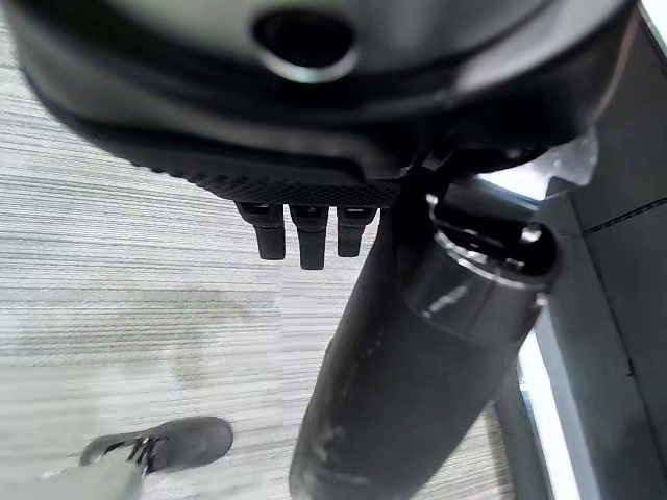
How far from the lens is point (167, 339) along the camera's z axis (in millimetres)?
497

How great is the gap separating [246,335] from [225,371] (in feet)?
0.21

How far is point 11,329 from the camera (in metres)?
0.43

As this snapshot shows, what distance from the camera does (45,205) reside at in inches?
19.54

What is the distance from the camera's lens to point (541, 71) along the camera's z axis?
0.04 metres

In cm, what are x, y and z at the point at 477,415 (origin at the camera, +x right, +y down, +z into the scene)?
(2.8, 3.3, 6.9)

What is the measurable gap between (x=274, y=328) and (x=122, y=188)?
1.175ft

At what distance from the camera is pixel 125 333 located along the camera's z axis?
18.93 inches

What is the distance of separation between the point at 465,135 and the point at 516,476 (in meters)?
0.78

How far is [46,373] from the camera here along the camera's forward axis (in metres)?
0.43

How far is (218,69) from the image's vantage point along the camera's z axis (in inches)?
1.76

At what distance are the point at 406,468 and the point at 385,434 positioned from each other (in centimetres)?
1.0

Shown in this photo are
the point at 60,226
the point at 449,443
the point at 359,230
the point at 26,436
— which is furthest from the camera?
the point at 60,226

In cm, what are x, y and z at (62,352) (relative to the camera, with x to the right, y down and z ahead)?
(-40.8, 12.8, 44.7)

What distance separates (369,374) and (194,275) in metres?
0.54

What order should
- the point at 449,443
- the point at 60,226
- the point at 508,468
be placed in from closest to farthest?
the point at 449,443, the point at 60,226, the point at 508,468

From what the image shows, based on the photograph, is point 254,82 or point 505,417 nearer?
point 254,82

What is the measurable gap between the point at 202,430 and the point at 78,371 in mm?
194

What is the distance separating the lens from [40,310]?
1.485 feet

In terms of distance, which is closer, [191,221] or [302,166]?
[302,166]

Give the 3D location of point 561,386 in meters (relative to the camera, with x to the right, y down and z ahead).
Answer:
(0.362, 0.211, 0.536)

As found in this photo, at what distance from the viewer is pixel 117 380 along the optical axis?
1.506ft

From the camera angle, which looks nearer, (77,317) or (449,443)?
(449,443)
